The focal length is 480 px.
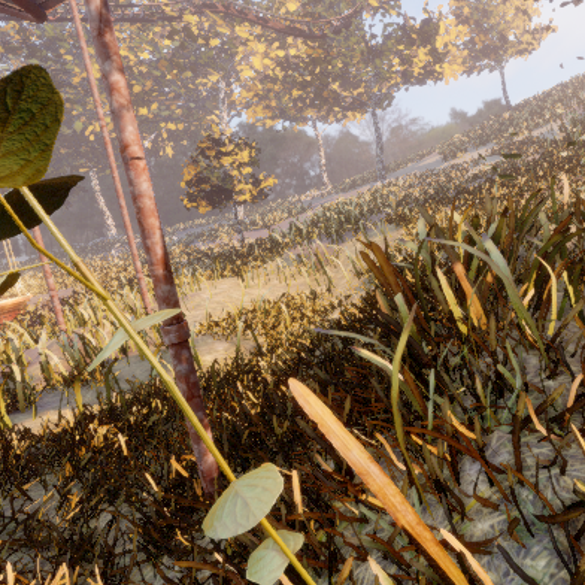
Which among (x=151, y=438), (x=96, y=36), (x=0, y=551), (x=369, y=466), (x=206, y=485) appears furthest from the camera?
(x=151, y=438)

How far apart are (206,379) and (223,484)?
4.40 meters

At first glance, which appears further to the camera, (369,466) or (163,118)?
(163,118)

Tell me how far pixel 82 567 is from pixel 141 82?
5290 centimetres

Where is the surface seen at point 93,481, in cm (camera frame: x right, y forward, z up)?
(-221, 595, -213)

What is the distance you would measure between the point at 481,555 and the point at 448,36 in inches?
1802

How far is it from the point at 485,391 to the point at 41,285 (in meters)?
32.5

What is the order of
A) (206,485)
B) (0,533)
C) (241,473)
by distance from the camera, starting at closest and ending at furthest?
(206,485) → (241,473) → (0,533)

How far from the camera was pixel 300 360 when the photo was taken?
6.05 meters

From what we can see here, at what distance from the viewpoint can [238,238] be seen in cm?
4024

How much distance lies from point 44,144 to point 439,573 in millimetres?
1509

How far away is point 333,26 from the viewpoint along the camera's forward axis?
36295 mm

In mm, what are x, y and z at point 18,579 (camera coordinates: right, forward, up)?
(-2211, 4433, -2358)

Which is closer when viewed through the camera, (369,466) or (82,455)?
(369,466)

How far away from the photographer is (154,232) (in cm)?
377

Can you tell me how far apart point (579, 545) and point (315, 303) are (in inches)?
442

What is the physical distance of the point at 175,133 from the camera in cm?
6985

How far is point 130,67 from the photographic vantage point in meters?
50.1

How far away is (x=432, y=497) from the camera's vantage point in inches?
83.0

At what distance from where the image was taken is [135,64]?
5161 centimetres

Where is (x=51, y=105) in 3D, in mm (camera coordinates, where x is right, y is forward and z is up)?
(-444, 958, 356)

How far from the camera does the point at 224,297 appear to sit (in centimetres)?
1478
